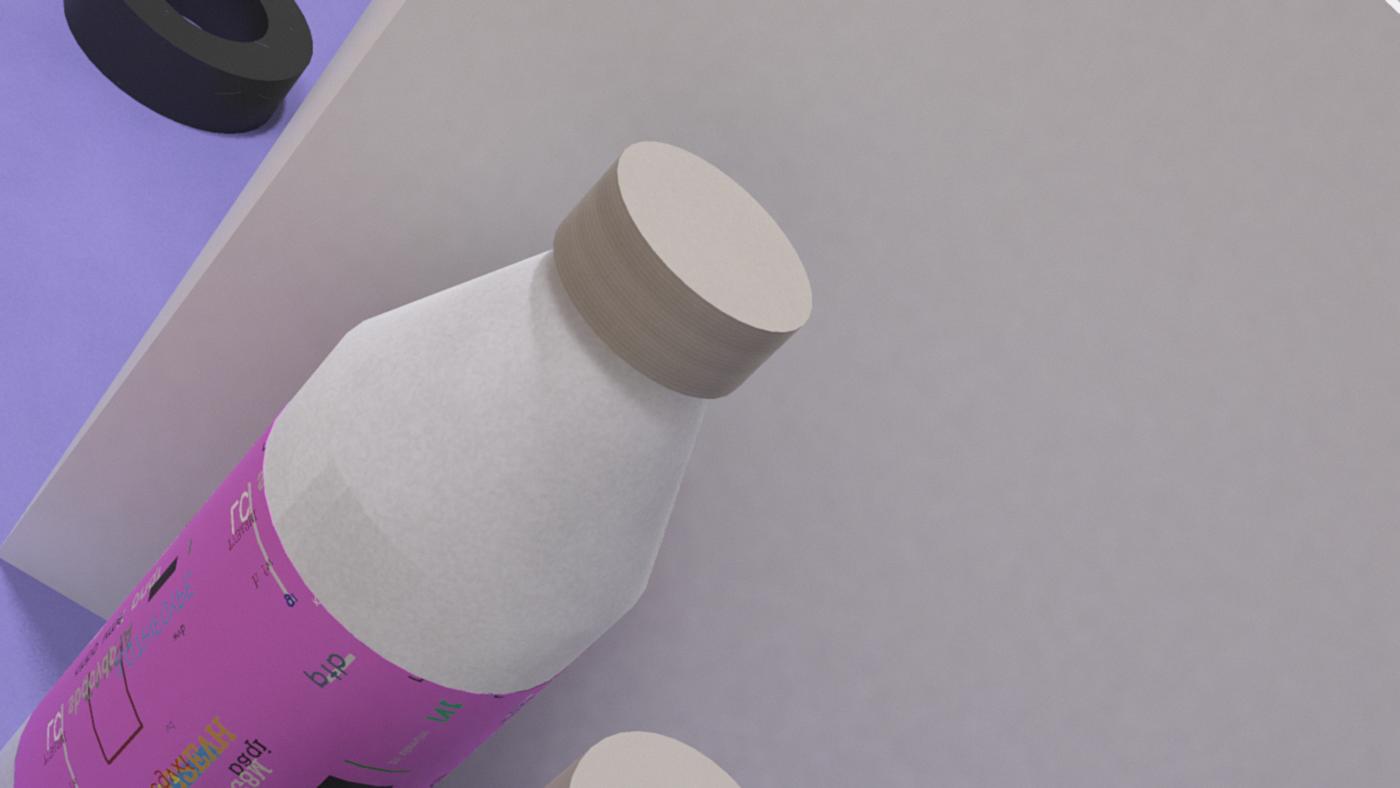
What distance separates the surface at (1399, 216) from the camera (centimetres)? 23.6 cm.
How far back from the lens is the surface at (1201, 748) (centimetres)? 29.7 cm.
what depth is the bottle at (436, 510) at
I need it in centimetres. 20.5 cm.
What distance is the surface at (1041, 661) from the camera at (centimetres)? 28.9 cm.
Is the surface at (979, 609) in excess of 12 cm from the lens? (yes/no) Yes.
Is distance camera to the surface at (373, 642) smaller than 10 cm? (yes/no) No.
Which is nearer in depth, the surface at (284, 395) or the surface at (440, 11)? The surface at (440, 11).
